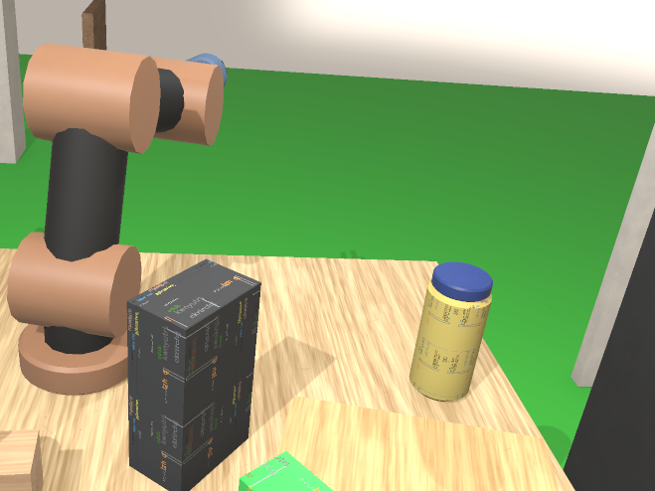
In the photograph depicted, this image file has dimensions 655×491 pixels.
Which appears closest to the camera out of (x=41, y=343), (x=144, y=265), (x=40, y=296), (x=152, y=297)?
(x=152, y=297)

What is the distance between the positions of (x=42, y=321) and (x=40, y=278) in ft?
0.163

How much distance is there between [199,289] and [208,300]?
19 mm

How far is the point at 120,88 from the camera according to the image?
26.12 inches

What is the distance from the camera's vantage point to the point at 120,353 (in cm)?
74.5

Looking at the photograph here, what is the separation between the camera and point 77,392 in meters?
0.724

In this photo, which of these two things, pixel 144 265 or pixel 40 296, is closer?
pixel 40 296

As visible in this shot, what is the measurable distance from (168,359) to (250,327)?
0.090 m

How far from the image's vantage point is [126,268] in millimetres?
726

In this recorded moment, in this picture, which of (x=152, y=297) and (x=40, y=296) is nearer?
(x=152, y=297)

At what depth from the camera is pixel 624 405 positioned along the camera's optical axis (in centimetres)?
119.0

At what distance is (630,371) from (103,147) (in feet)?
2.977

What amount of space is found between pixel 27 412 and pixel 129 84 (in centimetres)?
33.8

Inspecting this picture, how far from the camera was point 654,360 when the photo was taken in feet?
3.673

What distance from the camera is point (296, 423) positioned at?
73.3 cm

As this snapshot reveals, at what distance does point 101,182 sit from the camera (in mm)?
696

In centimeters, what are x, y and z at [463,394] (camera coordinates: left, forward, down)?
(-14.9, 79.4, 16.3)

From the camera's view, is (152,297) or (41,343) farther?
(41,343)

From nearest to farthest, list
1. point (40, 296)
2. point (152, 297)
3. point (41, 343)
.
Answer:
point (152, 297) < point (40, 296) < point (41, 343)

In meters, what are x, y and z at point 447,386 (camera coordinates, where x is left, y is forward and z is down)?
(-0.129, 0.778, 0.152)

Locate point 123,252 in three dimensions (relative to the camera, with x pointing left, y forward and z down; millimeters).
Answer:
(205, 711, 7)

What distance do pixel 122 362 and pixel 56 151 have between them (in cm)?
22.7

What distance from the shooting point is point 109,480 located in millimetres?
634
